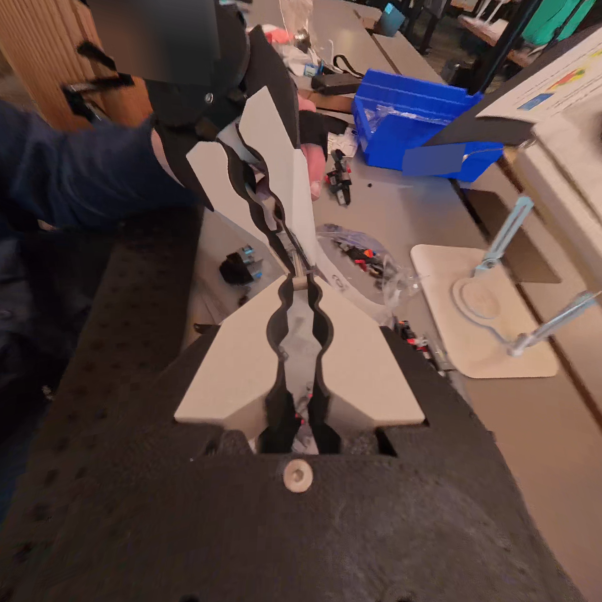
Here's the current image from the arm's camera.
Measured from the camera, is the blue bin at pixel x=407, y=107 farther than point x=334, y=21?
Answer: Nope
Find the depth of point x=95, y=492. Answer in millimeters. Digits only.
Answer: 50
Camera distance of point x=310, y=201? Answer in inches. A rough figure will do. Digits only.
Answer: 6
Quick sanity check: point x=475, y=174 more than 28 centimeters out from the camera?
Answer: Yep
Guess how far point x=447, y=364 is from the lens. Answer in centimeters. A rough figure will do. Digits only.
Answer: 27
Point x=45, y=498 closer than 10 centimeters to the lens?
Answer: Nope
